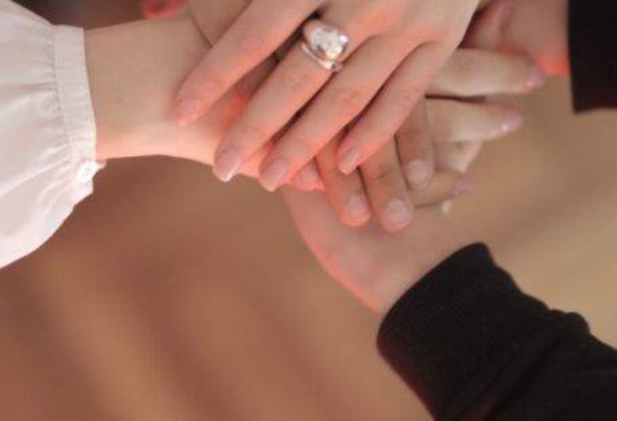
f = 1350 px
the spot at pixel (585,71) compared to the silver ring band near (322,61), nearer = The silver ring band near (322,61).
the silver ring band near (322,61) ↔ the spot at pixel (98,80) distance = 3.5 inches.
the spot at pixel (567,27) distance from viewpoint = 24.5 inches.
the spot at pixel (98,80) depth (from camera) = 21.4 inches.
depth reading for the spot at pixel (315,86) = 21.3 inches.
